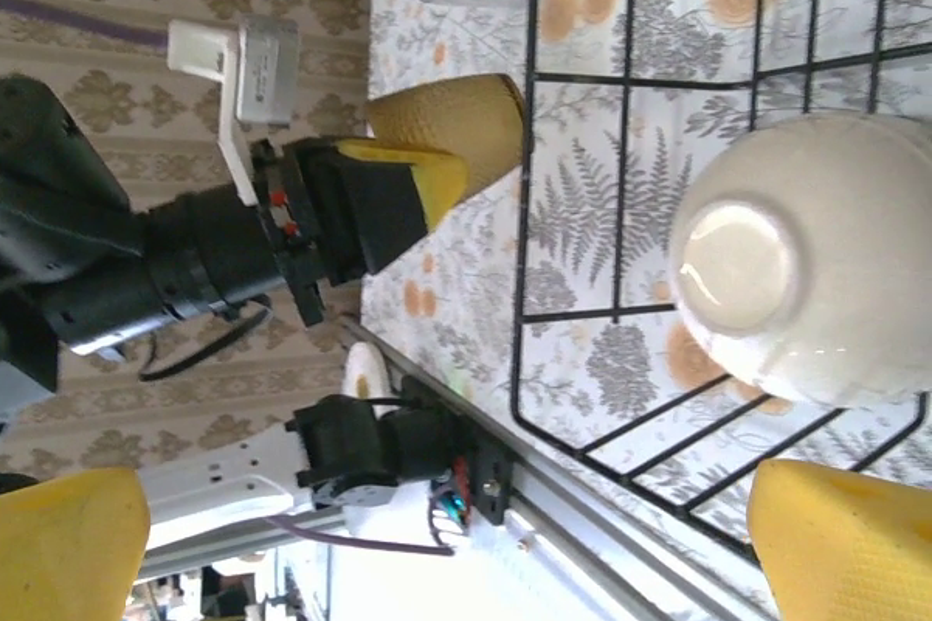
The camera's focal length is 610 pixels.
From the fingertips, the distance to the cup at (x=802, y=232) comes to sixteen centimetres.
